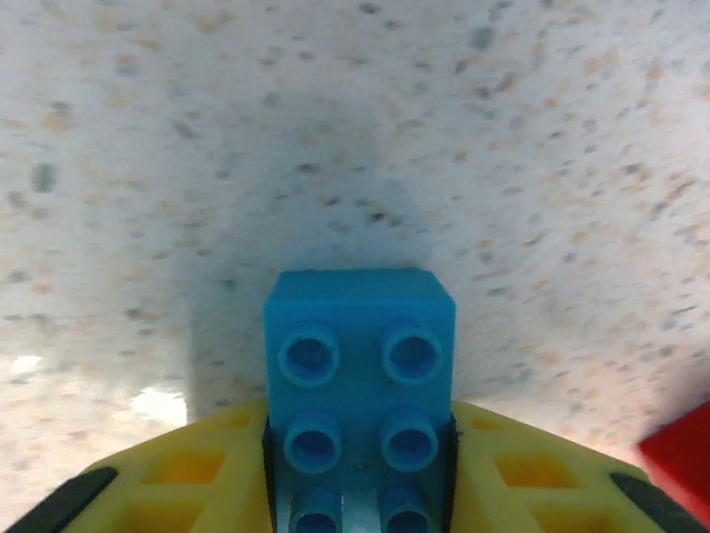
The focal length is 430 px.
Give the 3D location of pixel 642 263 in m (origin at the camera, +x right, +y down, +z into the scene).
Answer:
(0.066, -0.001, 0.098)

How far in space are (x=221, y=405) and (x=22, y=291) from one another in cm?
4.4

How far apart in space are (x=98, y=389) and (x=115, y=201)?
39mm

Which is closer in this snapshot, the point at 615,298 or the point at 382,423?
the point at 382,423

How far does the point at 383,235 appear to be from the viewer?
0.290 ft

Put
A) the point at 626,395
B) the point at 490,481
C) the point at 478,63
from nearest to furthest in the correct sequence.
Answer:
the point at 490,481 → the point at 478,63 → the point at 626,395

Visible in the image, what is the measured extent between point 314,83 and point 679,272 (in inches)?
3.64

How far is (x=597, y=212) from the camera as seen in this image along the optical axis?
93 mm

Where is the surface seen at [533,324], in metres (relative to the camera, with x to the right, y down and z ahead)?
(0.041, 0.013, 0.098)

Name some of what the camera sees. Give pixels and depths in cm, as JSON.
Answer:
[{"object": "red brick", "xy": [677, 455], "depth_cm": 10.4}, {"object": "blue brick", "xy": [358, 332], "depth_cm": 7.1}]

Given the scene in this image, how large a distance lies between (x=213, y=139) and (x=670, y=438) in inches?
5.04

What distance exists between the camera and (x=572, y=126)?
0.289 feet

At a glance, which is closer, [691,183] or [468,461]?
[468,461]

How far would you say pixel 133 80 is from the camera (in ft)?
0.249

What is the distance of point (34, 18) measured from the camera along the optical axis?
72 mm

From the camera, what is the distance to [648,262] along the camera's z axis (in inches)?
3.86

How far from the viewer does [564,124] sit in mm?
88

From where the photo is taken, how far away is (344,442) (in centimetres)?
7.5
